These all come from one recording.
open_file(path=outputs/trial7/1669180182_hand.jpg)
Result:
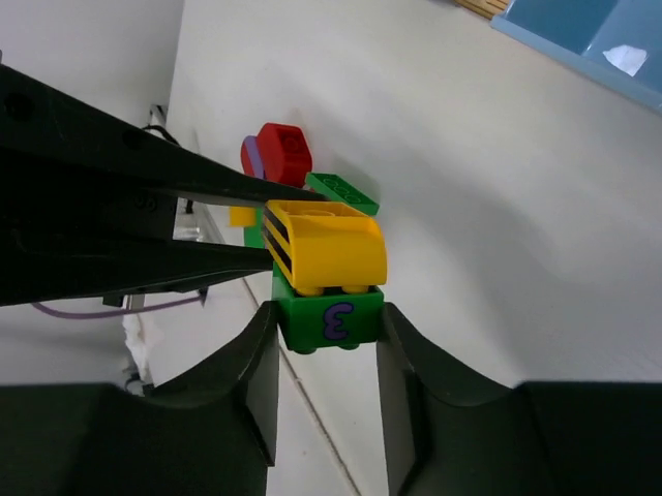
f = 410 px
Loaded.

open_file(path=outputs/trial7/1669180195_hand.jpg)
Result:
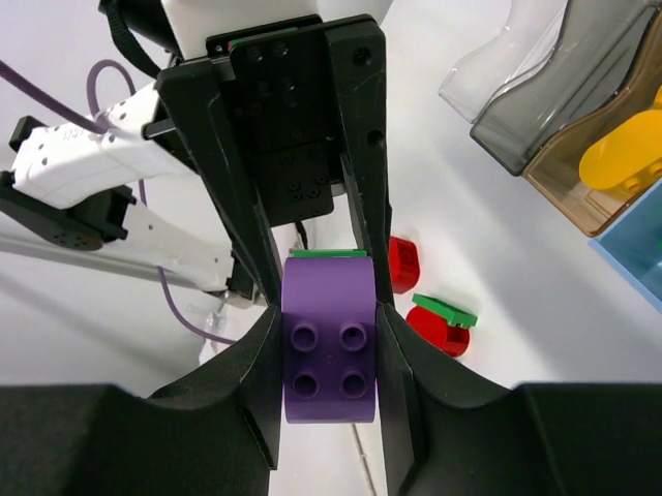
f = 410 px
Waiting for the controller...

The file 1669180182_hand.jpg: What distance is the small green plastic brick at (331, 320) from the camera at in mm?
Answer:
roughly 134 mm
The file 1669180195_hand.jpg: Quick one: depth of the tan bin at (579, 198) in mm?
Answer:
roughly 326 mm
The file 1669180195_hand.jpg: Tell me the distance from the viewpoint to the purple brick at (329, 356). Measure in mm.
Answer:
roughly 134 mm
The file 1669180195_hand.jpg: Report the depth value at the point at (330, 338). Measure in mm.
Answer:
roughly 134 mm
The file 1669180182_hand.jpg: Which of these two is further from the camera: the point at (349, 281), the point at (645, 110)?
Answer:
the point at (645, 110)
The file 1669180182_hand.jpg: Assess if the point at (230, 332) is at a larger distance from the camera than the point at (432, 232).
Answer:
yes
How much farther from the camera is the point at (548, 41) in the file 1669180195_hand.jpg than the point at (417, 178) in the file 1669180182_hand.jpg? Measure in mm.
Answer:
97 mm
